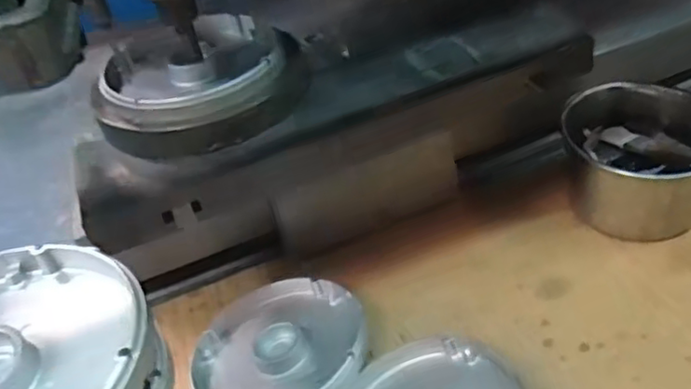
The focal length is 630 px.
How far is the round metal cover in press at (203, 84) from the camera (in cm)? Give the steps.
Endpoints: (94, 111), (284, 47)
Real size ≈ 16.4 cm
Size in pixels = √((284 − 94)² + (111 − 47)²) = 200 px
Depth = focal length × real size ÷ size in pixels = 630 × 16.4 ÷ 200 = 51.7 cm
